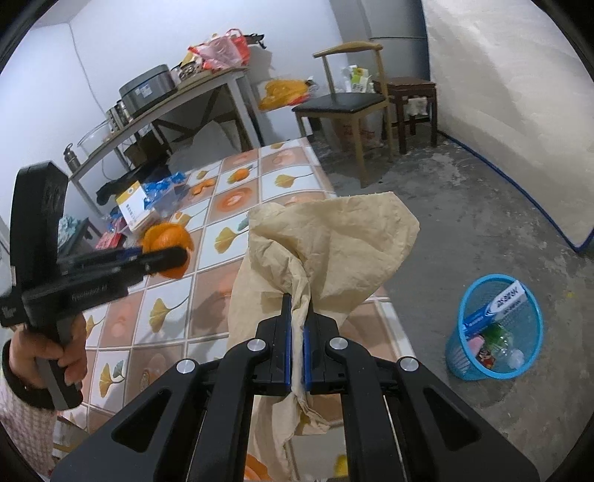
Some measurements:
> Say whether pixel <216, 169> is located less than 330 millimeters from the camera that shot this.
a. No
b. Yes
a. No
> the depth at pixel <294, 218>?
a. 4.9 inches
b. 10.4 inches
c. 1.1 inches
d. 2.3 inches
a. 4.9 inches
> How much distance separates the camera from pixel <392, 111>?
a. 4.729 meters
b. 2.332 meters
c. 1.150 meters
c. 1.150 meters
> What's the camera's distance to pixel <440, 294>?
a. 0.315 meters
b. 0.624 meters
b. 0.624 meters
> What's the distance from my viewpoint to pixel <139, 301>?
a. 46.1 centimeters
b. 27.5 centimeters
b. 27.5 centimeters
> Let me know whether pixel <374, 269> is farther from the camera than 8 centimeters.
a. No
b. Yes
b. Yes
